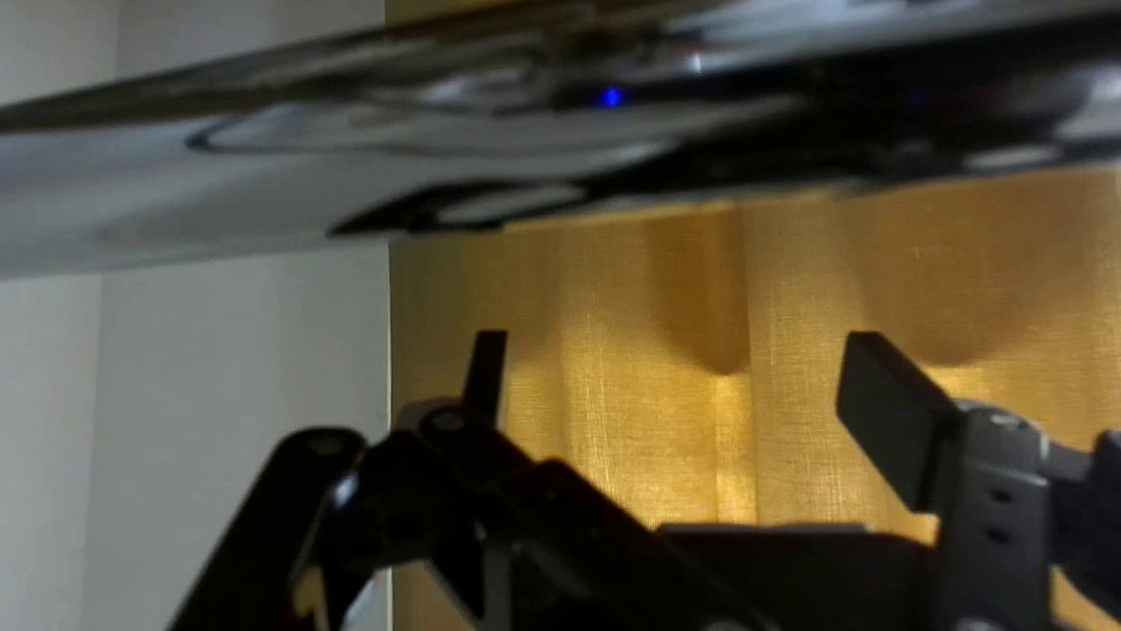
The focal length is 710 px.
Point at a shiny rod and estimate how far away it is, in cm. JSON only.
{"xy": [497, 117], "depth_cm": 7.7}
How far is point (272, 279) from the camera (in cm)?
128.7
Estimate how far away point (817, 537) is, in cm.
9.3
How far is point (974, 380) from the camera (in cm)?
78.8
